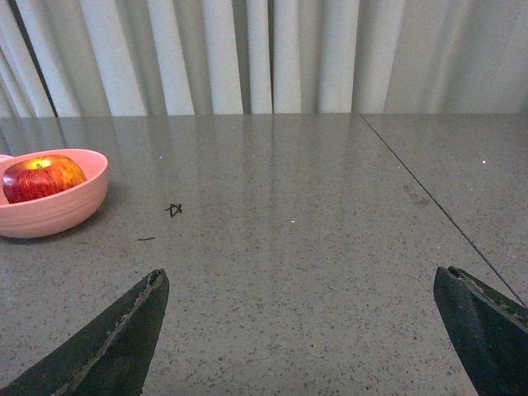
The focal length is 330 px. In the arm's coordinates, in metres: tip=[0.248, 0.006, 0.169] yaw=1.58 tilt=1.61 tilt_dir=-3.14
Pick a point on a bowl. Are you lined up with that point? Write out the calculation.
Bowl: pixel (50, 214)
Where the gripper would land if lowered straight down: below the picture
Error right in the picture ≈ -0.206 m
Error up in the picture ≈ 0.182 m
Picture right, in the arm's axes = (cos(yaw), sin(yaw)) = (cos(1.58), sin(1.58)) = (-0.009, 1.000)
Picture up, in the arm's axes = (-sin(yaw), cos(yaw)) = (-1.000, -0.009)
Move = error right × picture right + error up × picture up = -0.206 × (-0.009, 1.000) + 0.182 × (-1.000, -0.009) = (-0.180, -0.208) m
New position = tip + move = (0.248, 0.006) + (-0.180, -0.208) = (0.068, -0.202) m
Length of the move = √((-0.180)² + (-0.208)²) = 0.275 m
Lined up (within 0.02 m)? 0.275 ≥ 0.02, so no
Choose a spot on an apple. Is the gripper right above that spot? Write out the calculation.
Apple: pixel (35, 177)
Where the gripper would land if lowered straight down: below the picture
Error right in the picture ≈ -0.241 m
Error up in the picture ≈ 0.225 m
Picture right, in the arm's axes = (cos(yaw), sin(yaw)) = (cos(1.58), sin(1.58)) = (-0.009, 1.000)
Picture up, in the arm's axes = (-sin(yaw), cos(yaw)) = (-1.000, -0.009)
Move = error right × picture right + error up × picture up = -0.241 × (-0.009, 1.000) + 0.225 × (-1.000, -0.009) = (-0.223, -0.243) m
New position = tip + move = (0.248, 0.006) + (-0.223, -0.243) = (0.025, -0.237) m
Length of the move = √((-0.223)² + (-0.243)²) = 0.330 m
Lined up (within 0.02 m)? 0.330 ≥ 0.02, so no
